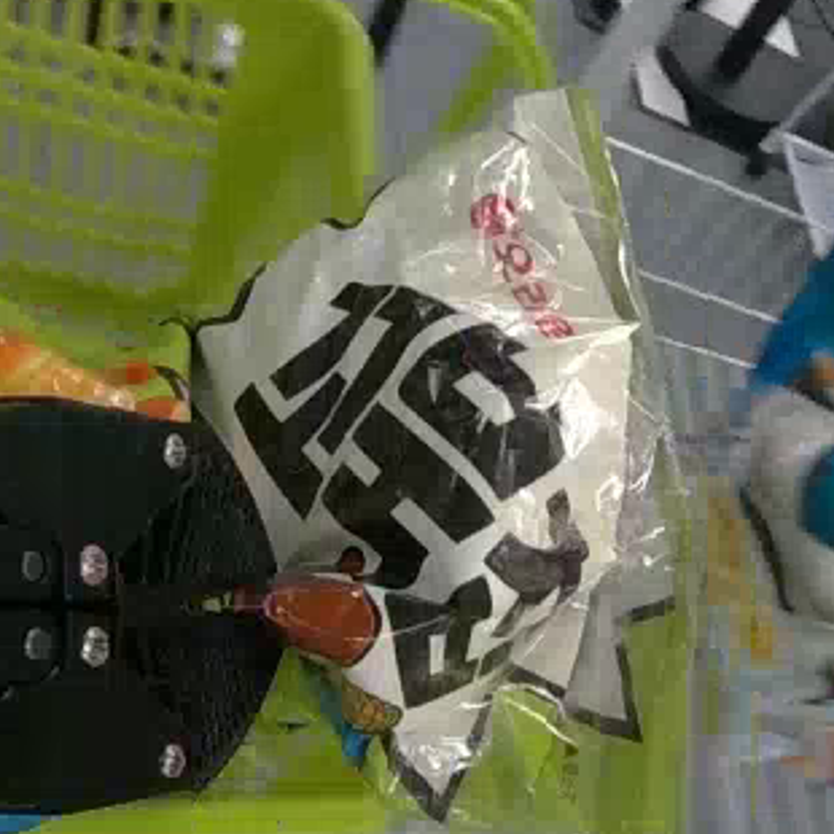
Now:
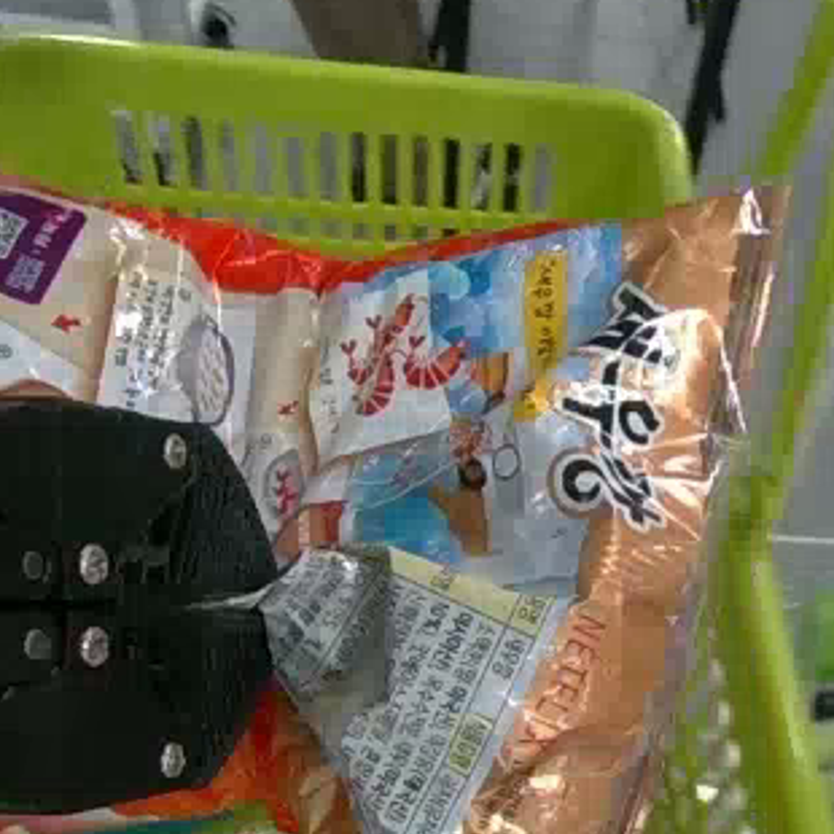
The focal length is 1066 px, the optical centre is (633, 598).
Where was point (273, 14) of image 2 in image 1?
out of view
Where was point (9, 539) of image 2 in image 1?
on the gripper
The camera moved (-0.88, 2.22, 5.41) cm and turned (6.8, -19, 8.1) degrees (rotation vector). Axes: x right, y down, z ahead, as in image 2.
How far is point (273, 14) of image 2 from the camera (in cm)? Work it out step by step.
Match in image 1: out of view, so can't triangulate
Depth ≈ 194.0 cm
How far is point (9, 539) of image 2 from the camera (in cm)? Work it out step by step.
Match in image 1: it moves with the camera, so can't triangulate
Depth ≈ 11.6 cm
